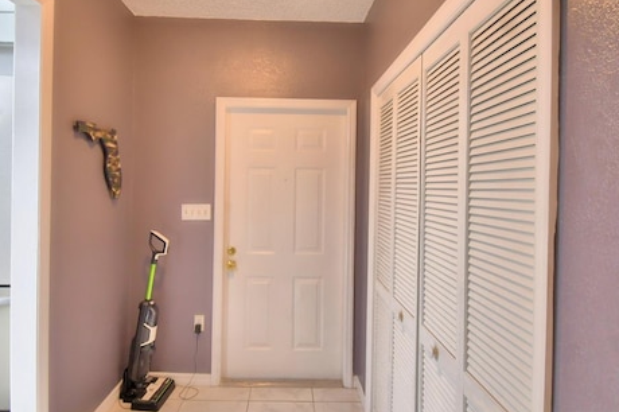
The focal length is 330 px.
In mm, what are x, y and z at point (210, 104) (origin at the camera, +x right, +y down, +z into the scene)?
(-739, -759, 2372)

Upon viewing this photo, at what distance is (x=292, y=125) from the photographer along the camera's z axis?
8.04 feet

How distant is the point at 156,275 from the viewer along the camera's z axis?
242 cm

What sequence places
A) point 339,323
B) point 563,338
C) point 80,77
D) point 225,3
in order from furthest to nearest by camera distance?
point 339,323 → point 225,3 → point 80,77 → point 563,338

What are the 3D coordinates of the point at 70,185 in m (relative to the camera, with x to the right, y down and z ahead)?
(-1.25, -0.11, 1.67)

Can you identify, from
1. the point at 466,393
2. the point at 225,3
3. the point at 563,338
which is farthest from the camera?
the point at 225,3

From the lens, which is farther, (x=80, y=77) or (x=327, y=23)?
(x=327, y=23)

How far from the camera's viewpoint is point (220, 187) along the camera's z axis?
240 cm

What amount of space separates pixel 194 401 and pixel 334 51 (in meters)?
2.65

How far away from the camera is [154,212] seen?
94.4 inches

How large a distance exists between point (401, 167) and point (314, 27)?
1461 millimetres

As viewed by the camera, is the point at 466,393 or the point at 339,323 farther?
the point at 339,323

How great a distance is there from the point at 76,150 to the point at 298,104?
1427 millimetres

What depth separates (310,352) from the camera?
257 cm

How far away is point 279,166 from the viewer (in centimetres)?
247

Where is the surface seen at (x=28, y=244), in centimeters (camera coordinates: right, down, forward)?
(-127, 17, 145)

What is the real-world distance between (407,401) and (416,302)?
1.58 feet

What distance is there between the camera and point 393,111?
1.67 metres

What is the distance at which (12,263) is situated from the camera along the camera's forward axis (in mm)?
1444

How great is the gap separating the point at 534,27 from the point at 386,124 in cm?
114

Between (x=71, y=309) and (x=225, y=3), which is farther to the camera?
(x=225, y=3)

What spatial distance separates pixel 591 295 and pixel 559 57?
434mm

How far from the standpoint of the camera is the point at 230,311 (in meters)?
2.53
